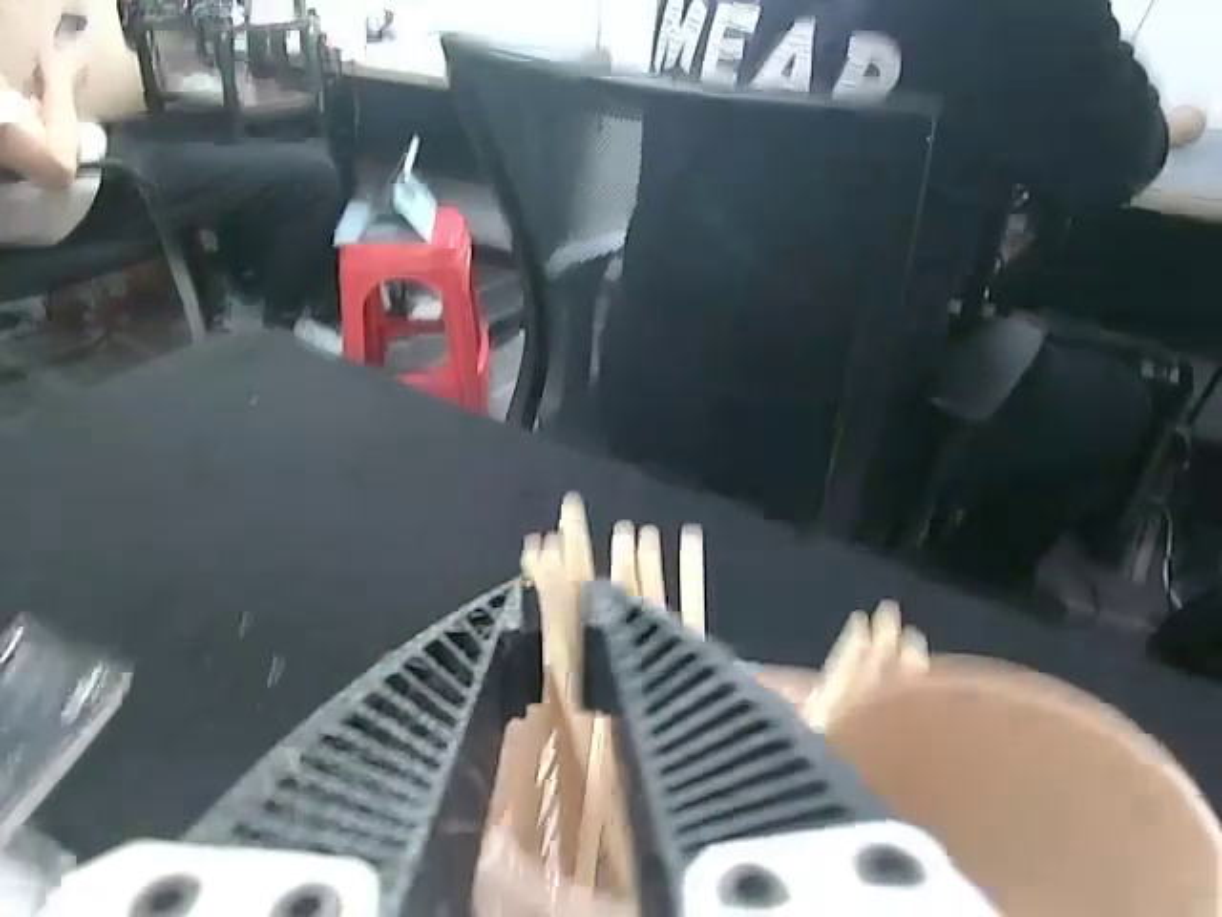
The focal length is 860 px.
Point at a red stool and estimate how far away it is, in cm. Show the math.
Position in the image: (440, 262)
Edge pixels: (343, 315), (478, 308)
Size in the image = sqrt((478 - 343)^2 + (315 - 308)^2) = 135 px
True size: about 21.4 cm
Depth = focal length * true size / size in the image = 860 * 21.4 / 135 = 136.3 cm
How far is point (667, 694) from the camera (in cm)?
10.1
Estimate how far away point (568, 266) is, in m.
0.797
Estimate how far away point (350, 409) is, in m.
0.547
